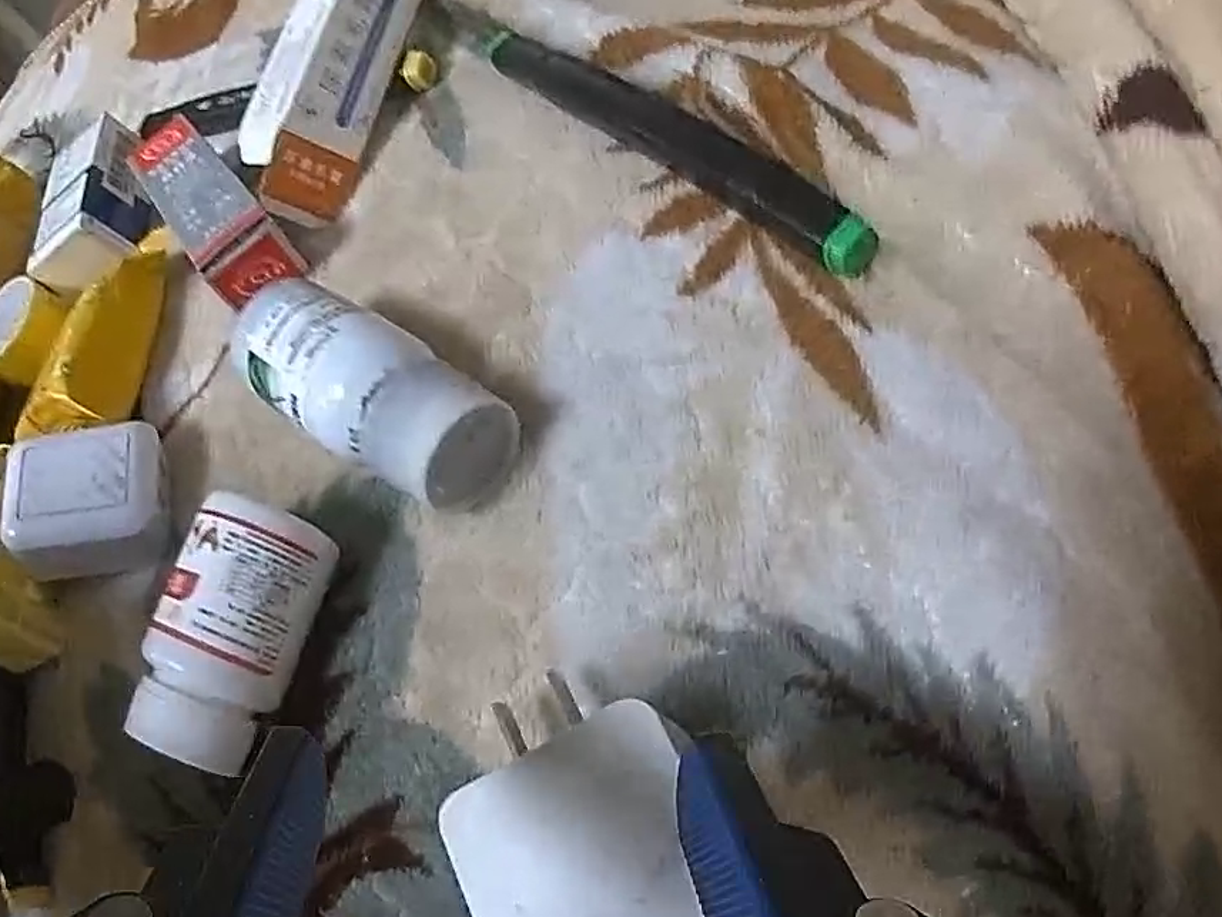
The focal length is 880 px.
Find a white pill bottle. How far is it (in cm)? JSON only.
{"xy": [241, 593], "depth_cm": 18.4}
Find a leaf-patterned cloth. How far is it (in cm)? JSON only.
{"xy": [1121, 561], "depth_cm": 12.5}
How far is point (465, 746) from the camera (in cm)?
17.9
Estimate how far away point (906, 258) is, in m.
0.162
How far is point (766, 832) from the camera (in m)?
0.094
